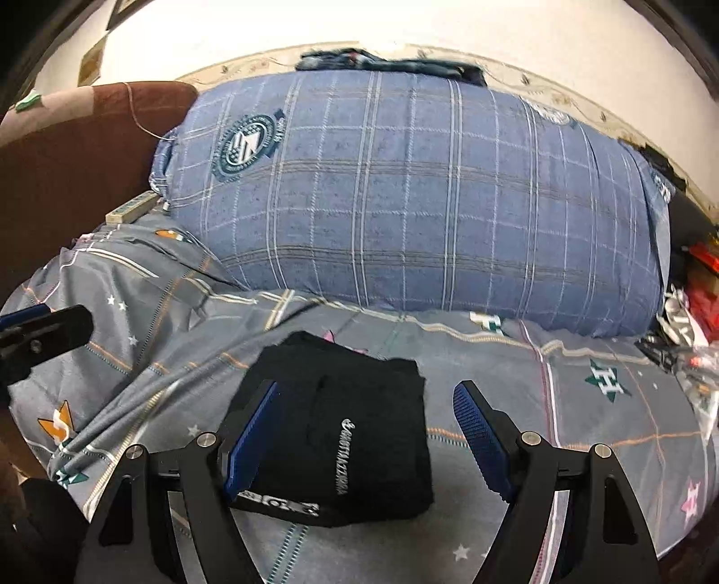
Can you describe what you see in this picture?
I see a folded black cloth item with white lettering lying on a grey patterned bed cover, with a large blue plaid cushion-like bundle behind it and gripper fingers in the foreground.
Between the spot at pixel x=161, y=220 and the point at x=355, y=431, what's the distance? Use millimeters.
562 millimeters
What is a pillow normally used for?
A pillow is normally used to support the head while resting or sleeping.
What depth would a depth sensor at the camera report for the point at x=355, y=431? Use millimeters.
220 millimeters
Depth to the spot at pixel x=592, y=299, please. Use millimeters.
432 millimeters
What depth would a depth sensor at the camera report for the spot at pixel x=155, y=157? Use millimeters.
481 millimeters
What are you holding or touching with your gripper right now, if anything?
My gripper is open and doesn't appear to be holding anything.
